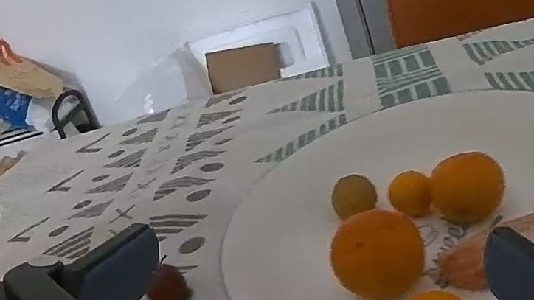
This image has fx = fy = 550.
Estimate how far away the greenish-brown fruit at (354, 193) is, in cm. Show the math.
Real span ≈ 2.6 cm
Edge pixels: (331, 203), (375, 186)
Span in pixels = √((375 - 331)² + (203 - 186)²) = 47 px
Depth = focal length × real span / span in pixels = 550 × 2.6 / 47 = 30.4 cm
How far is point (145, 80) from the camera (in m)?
1.747
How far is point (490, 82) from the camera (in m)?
0.422
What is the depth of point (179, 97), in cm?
171.6
